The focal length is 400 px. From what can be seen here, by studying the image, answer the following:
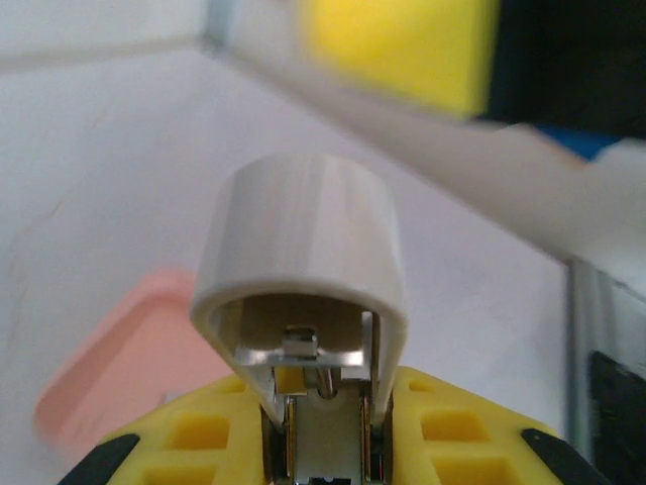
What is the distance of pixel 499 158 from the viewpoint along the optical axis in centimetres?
61.2

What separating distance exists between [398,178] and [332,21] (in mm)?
531

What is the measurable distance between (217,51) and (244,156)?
33.9cm

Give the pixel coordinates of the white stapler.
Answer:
(301, 243)

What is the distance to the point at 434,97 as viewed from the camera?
10.9cm

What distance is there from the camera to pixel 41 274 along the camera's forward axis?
299 mm

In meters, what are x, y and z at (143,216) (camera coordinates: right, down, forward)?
(-0.170, -0.024, 0.375)

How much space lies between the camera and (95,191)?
0.376 meters

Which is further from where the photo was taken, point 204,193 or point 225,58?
point 225,58

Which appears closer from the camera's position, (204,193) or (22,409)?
(22,409)

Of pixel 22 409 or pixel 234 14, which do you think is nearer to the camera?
pixel 22 409

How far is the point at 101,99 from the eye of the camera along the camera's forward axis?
19.10 inches

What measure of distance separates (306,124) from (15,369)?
1.609 ft

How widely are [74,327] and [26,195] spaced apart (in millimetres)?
148

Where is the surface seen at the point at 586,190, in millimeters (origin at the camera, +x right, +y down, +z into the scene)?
(387, -76, 578)

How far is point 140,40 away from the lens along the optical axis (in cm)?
61.1

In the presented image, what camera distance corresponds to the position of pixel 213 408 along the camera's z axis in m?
0.072

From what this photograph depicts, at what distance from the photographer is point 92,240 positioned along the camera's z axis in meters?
0.336
